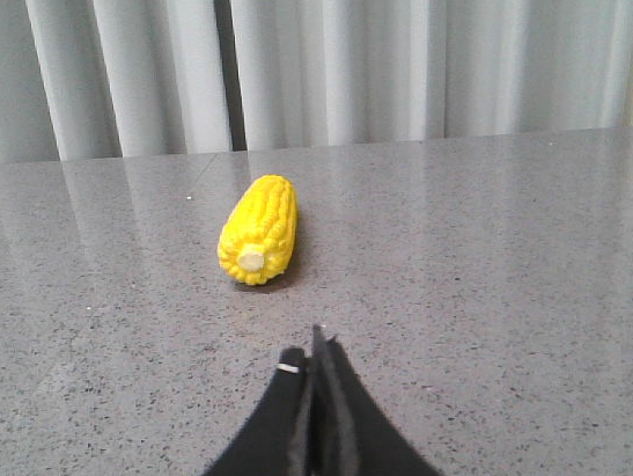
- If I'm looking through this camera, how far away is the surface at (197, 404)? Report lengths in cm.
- 27.2 centimetres
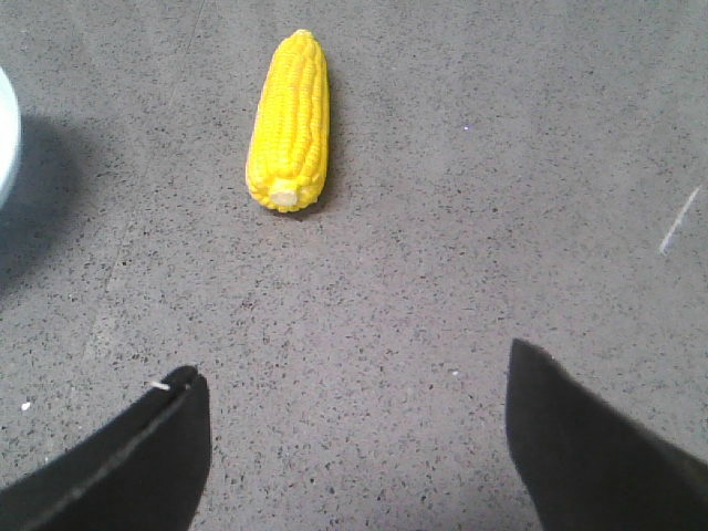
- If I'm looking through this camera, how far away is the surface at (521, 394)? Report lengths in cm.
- 10.9 centimetres
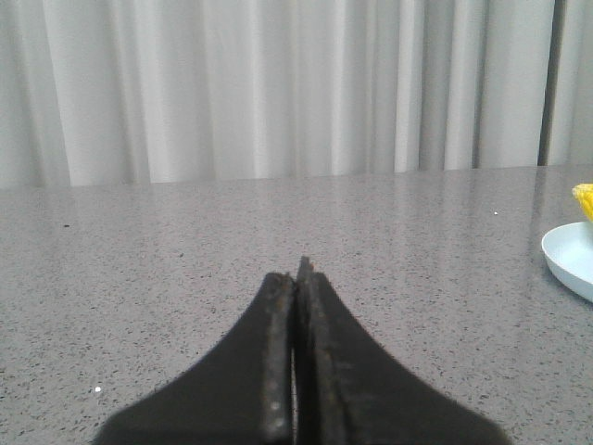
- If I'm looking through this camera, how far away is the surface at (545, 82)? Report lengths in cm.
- 74.4 centimetres
